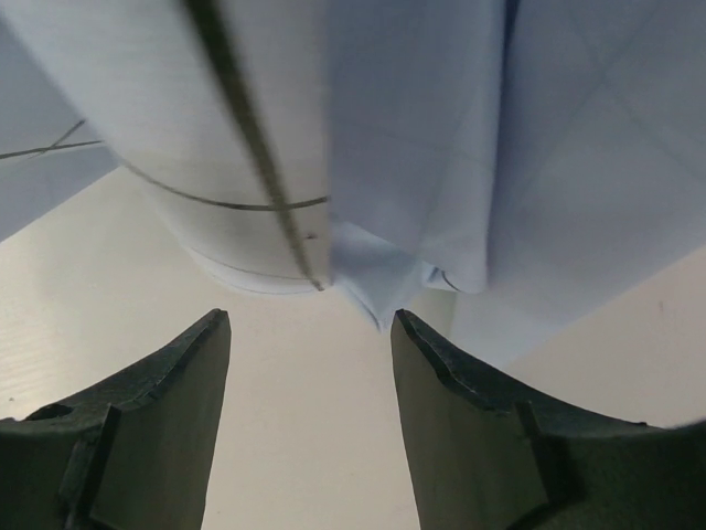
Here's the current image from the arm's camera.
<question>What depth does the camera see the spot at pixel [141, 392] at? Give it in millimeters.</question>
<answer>approx. 79 mm</answer>
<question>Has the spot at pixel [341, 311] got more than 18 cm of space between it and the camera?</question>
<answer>yes</answer>
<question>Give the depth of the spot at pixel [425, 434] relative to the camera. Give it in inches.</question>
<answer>approx. 4.2 in</answer>
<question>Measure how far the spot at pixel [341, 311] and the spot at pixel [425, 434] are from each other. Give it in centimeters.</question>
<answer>approx. 23.5 cm</answer>
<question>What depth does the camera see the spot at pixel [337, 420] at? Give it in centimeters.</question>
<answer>approx. 33.8 cm</answer>
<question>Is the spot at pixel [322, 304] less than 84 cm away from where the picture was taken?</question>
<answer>yes</answer>
